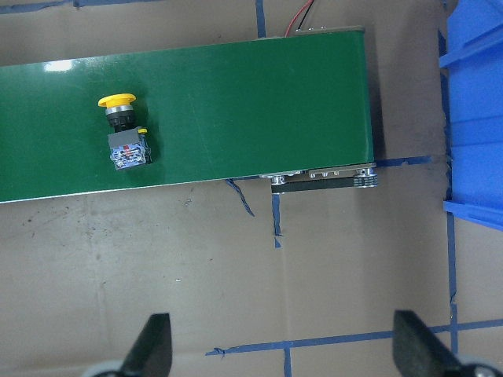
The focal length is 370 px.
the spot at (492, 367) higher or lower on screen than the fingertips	lower
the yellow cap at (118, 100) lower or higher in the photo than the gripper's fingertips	higher
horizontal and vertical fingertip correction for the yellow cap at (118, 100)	left by 15.8 cm / up by 12.7 cm
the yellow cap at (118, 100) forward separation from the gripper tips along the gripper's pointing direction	25.0 cm
